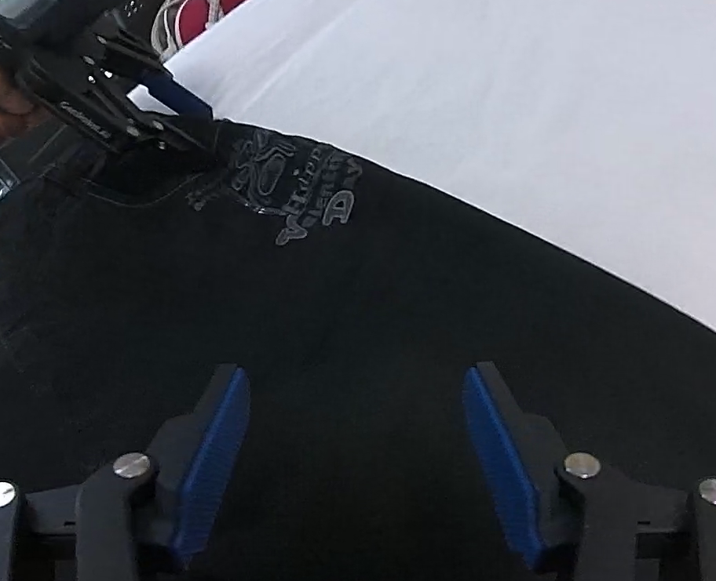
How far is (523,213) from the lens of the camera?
0.229m

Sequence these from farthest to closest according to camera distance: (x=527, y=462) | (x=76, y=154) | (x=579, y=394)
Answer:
1. (x=76, y=154)
2. (x=579, y=394)
3. (x=527, y=462)

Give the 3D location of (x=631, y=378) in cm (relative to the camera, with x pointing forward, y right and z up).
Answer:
(17.7, 11.3, -3.9)

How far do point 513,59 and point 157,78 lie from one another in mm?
252

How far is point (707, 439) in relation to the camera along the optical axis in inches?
6.09

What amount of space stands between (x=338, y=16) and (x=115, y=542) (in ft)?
1.363

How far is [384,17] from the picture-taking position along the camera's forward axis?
1.168 ft

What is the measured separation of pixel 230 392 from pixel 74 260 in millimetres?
203

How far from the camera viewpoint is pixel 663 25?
12.26 inches

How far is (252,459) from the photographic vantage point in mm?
185

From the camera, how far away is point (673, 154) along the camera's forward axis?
235 millimetres

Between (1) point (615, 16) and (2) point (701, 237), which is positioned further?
(1) point (615, 16)

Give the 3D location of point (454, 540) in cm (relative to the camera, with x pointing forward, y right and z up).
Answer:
(15.7, 3.5, -9.2)

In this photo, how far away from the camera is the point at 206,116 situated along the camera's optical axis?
1.026 feet

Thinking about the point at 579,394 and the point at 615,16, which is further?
the point at 615,16

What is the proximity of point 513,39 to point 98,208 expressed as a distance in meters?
0.315

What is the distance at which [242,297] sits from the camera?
8.89 inches

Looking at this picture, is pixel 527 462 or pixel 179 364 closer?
pixel 527 462

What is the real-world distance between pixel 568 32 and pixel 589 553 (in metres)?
0.375

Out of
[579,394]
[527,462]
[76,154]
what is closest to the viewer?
[527,462]

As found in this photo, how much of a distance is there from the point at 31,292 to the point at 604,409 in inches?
11.95

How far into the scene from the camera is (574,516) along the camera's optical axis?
0.227 feet

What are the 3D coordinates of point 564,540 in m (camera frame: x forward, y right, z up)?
(0.065, 0.033, -0.041)
